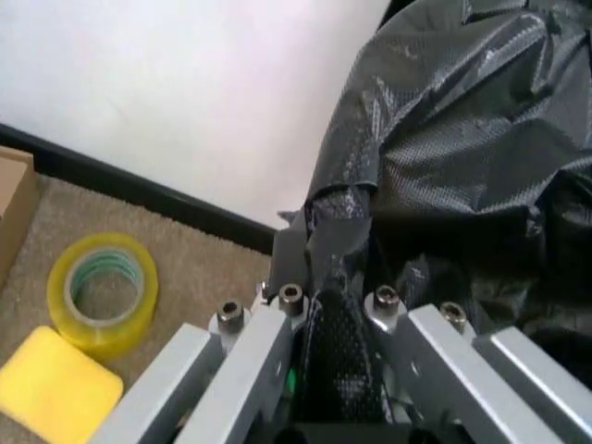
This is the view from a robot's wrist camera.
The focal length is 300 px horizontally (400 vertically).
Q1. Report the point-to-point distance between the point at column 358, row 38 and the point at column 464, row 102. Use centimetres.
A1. 24.1

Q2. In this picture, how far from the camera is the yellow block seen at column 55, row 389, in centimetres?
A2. 32.2

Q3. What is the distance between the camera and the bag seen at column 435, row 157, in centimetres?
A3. 12.8

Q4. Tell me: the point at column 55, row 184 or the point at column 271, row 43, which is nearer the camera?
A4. point at column 271, row 43

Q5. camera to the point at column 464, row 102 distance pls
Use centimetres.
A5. 12.5

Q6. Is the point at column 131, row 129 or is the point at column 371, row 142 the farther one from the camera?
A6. point at column 131, row 129

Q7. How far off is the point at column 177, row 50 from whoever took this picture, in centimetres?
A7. 34.3

